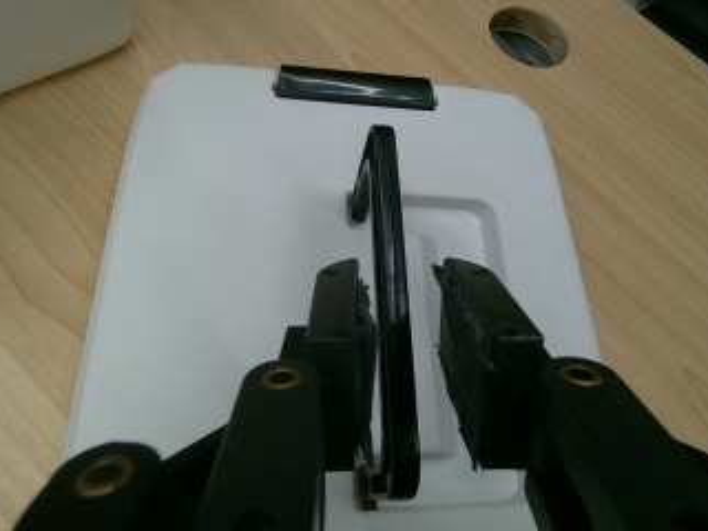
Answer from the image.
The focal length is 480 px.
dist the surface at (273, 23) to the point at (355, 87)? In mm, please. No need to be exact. approx 83 mm
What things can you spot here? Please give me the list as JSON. ["black gripper fingers", "white plastic panel", "black handle", "black strip at the panel's edge", "wood-grain table", "round hole in the table", "pale object at the top left"]
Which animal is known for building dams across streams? Beavers are known for building dams across streams.
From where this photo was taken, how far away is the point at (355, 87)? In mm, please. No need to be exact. Maybe 203 mm.
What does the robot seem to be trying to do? Grasp the black handle
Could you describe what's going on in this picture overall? A black two-fingered gripper reaches over a white plastic panel with a raised black handle. The panel rests on a light wood-grain table, which has a round hole in it. Part of another pale object shows at the top left.
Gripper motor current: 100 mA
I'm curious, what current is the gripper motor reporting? The gripper motor current is 100 mA.
